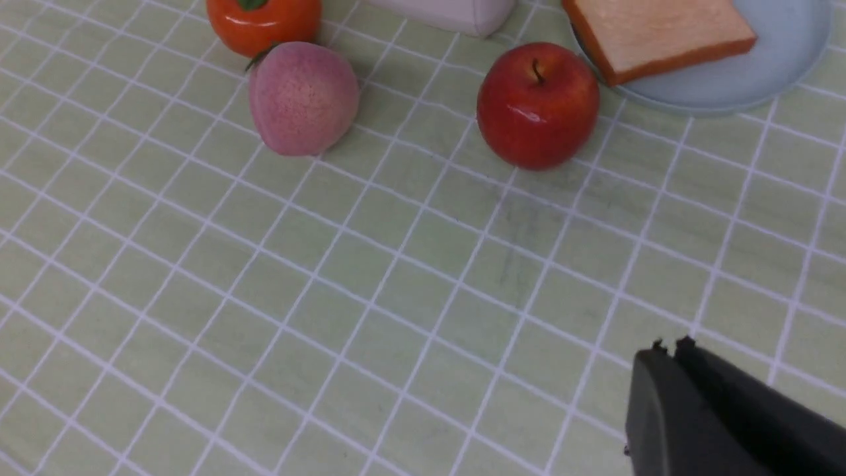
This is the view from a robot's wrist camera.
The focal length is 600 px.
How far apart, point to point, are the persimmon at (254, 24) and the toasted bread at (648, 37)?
289mm
